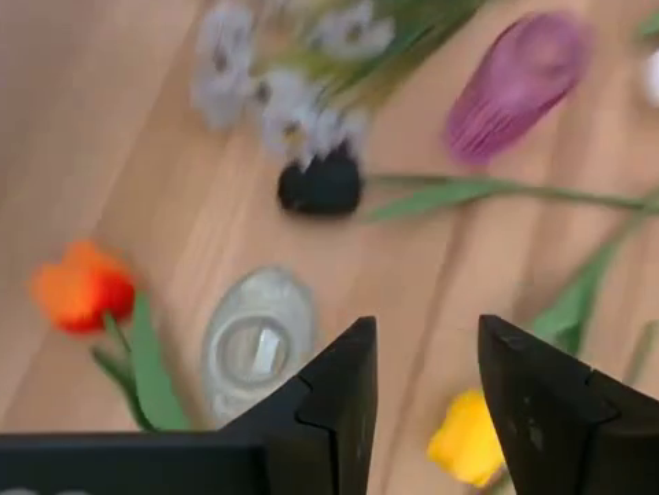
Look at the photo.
Hauling the broad green leaf @ (x=155, y=392) over to the long leaf @ (x=559, y=325), which side of the broad green leaf @ (x=155, y=392) is the leading side, left or right?
(A) right
(B) left
A

A scanner reads this picture one horizontal line at a time, beginning with the bottom line. Which of the long leaf @ (x=559, y=325) or the yellow tulip @ (x=464, y=451) does it reach first?
(A) the yellow tulip
(B) the long leaf
A

To drag a cursor across this photo from the yellow tulip @ (x=464, y=451) to the broad green leaf @ (x=155, y=392), which way would you move the mouse, right or left?
(A) right
(B) left
B

Seen through the back of a slide of this image, which side holds the long leaf @ (x=559, y=325), right or left?
(A) left
(B) right
A

